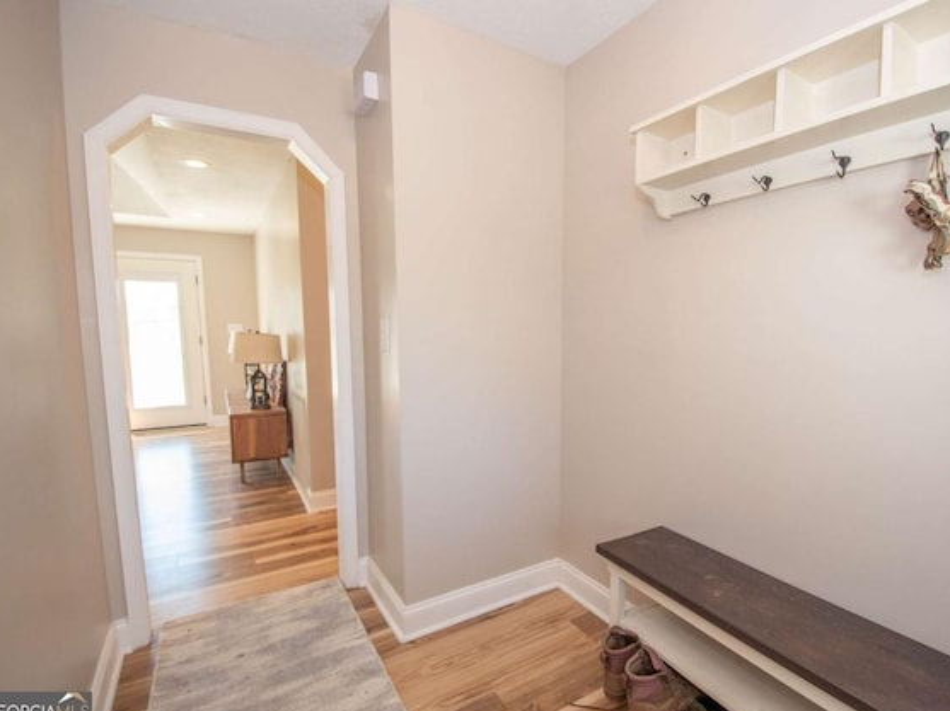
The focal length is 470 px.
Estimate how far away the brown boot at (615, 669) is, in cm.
163.2
